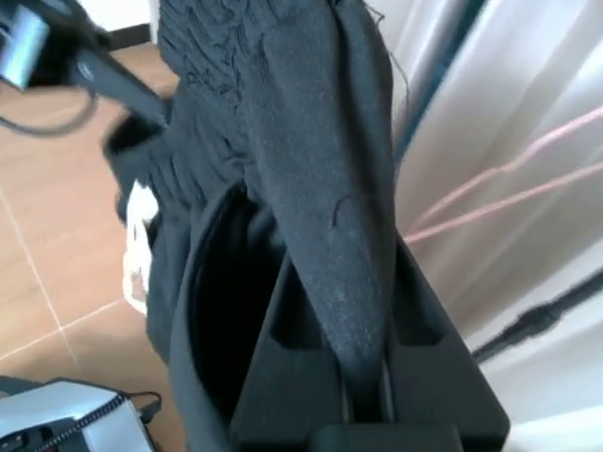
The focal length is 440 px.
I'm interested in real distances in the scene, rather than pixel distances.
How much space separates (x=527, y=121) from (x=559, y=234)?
0.20 meters

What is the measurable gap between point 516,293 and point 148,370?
0.96 metres

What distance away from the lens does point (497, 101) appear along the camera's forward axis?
2.259 feet

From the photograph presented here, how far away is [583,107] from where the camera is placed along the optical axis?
57.3 centimetres

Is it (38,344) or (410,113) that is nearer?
(410,113)

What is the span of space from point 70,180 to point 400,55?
47.01 inches

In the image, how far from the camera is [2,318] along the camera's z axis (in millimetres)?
1195

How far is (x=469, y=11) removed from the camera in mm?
656

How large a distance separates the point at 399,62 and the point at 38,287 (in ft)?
3.81

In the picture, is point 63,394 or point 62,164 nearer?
point 63,394

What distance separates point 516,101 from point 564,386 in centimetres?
61.1

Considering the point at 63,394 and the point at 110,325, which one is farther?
the point at 110,325

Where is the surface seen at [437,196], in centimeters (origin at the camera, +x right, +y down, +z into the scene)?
(29.1, -6.3, 91.3)

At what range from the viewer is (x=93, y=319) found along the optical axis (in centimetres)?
124.1

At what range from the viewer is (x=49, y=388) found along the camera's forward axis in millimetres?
904

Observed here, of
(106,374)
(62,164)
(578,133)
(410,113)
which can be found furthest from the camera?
(62,164)

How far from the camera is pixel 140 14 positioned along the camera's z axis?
1.65m

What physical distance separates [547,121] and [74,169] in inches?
56.66

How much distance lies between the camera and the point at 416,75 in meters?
0.77

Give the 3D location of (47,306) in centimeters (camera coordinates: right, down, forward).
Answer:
(-72.3, 23.1, 123.8)

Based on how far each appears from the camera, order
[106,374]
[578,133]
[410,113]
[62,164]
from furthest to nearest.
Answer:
[62,164], [106,374], [410,113], [578,133]

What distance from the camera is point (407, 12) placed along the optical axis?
733 millimetres

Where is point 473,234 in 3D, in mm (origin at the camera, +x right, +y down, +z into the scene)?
(355, 17, 878)
